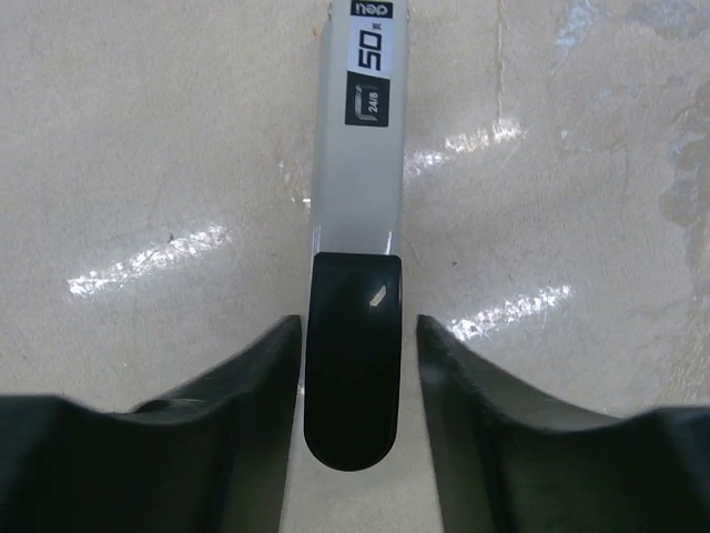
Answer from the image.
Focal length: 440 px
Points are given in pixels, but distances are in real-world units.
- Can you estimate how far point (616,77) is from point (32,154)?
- The direct distance between point (32,154) and point (616,77) works out to 22.8 cm.
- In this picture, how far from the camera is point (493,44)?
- Seen from the camera, point (493,44) lies at a depth of 16.5 cm.
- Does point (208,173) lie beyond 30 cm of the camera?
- No.
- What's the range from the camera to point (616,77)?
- Measured from the camera, point (616,77) is 16.8 cm away.
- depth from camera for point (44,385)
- The camera is separated from point (44,385) by 18.0 cm.
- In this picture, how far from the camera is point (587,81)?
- Point (587,81) sits 16.8 cm from the camera.
